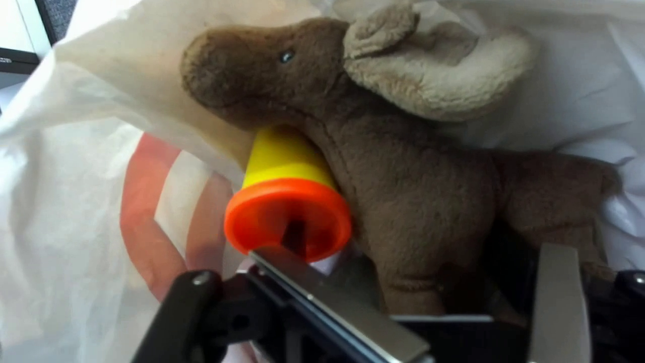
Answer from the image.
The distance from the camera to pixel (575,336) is 8 centimeters.
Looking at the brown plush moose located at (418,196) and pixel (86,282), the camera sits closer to the brown plush moose located at (418,196).
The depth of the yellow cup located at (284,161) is 14 centimeters.
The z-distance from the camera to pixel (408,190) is 13 centimeters.
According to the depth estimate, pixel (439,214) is 13 centimeters from the camera.
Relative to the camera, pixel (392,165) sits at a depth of 13 centimeters.
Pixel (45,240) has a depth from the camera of 17 centimeters.
